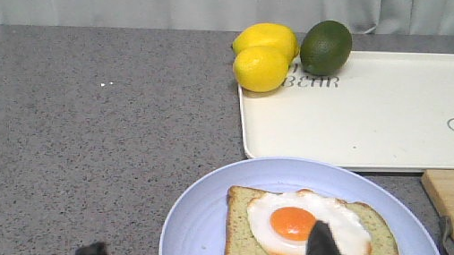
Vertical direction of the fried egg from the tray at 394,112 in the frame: down
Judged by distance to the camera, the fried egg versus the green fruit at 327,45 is closer.
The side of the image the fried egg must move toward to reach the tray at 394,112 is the right.
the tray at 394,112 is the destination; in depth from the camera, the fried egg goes farther
